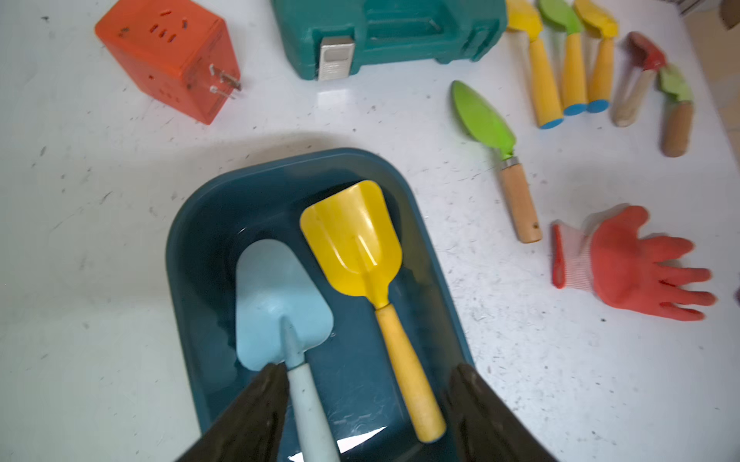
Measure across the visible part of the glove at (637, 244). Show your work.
Real size ≈ 12.7 cm
Endpoints: (624, 309), (645, 209)
Apparent size = √((645 - 624)² + (309 - 209)²) = 102 px
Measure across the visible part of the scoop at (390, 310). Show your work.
Real size ≈ 18.5 cm
Endpoints: (333, 194), (440, 409)
Apparent size = √((440 - 333)² + (409 - 194)²) = 240 px
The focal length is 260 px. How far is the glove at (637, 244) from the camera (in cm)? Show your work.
Distance from the camera = focal length × real size / apparent size = 260 × 12.7 / 102 = 32.4 cm
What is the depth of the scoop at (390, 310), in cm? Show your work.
Distance from the camera = focal length × real size / apparent size = 260 × 18.5 / 240 = 20.0 cm
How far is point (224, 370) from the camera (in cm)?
17.7
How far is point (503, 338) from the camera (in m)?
0.26
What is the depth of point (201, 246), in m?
0.18
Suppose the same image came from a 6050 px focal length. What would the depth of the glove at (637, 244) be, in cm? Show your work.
Distance from the camera = focal length × real size / apparent size = 6050 × 12.7 / 102 = 753.3 cm
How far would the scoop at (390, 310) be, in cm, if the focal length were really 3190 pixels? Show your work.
Distance from the camera = focal length × real size / apparent size = 3190 × 18.5 / 240 = 245.9 cm
